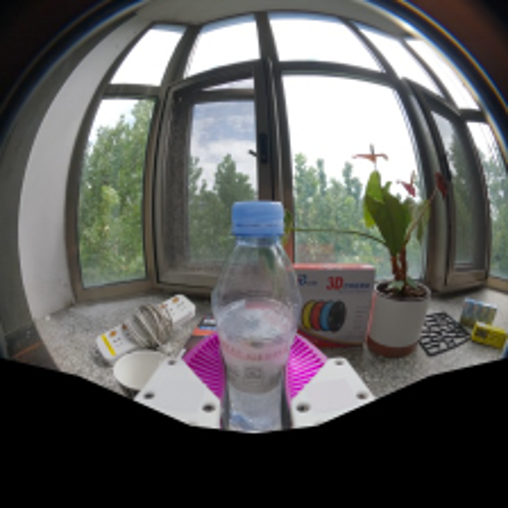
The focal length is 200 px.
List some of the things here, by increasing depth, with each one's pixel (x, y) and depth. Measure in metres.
1. white bowl: [134, 368], 0.208 m
2. potted plant: [400, 305], 0.329 m
3. white power strip: [114, 343], 0.346 m
4. 3D printer filament box: [336, 298], 0.423 m

